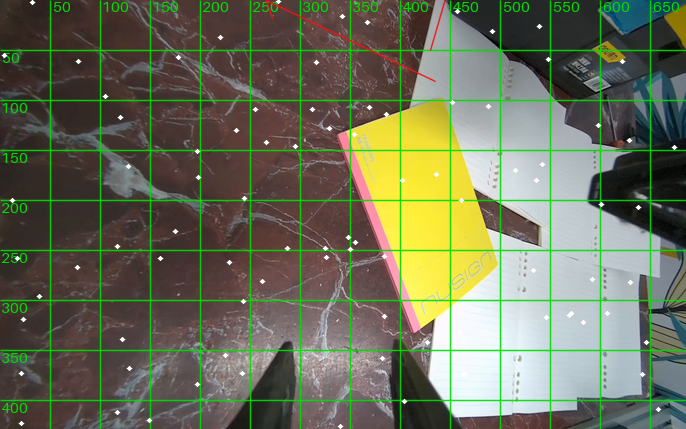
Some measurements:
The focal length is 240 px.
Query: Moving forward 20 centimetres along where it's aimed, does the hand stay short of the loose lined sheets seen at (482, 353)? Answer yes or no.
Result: No
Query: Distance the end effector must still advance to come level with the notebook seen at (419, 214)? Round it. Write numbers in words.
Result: Eighteen centimetres
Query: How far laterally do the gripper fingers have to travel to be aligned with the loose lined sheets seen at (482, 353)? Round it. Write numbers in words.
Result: Right eighteen centimetres
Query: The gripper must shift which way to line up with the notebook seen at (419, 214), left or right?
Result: Right
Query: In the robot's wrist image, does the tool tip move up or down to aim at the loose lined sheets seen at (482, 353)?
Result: Down
